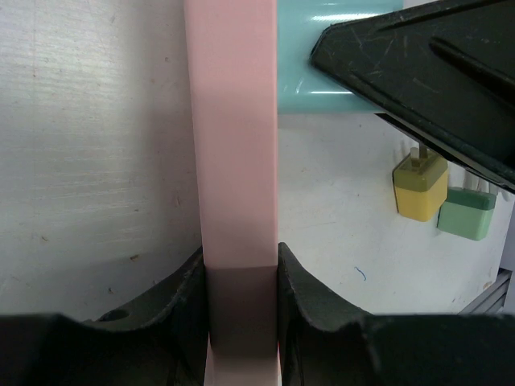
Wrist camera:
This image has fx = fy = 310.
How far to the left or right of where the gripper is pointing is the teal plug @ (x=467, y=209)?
20.5 cm to the right
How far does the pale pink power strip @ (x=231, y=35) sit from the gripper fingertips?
~9.2 cm
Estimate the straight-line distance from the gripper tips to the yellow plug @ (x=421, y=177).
~15.3 cm
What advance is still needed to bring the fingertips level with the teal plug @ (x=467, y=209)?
~10.6 cm
